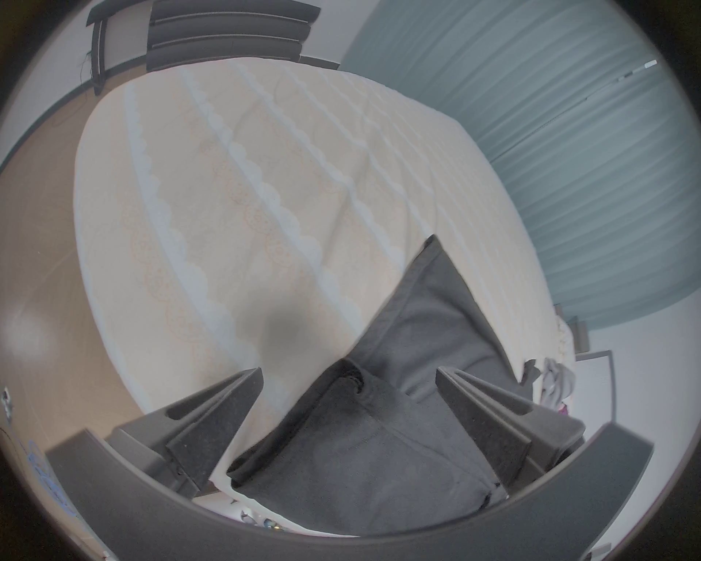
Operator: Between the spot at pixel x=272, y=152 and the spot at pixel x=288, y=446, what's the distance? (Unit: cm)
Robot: 23.3
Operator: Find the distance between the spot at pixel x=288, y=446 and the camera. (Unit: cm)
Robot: 9.3
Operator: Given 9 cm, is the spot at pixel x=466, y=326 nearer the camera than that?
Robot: No.
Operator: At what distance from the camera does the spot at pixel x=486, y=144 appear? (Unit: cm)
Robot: 95.2
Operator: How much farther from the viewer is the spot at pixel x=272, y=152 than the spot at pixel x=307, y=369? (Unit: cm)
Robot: 2.8
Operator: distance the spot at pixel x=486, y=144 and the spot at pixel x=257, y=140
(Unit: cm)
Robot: 154.8
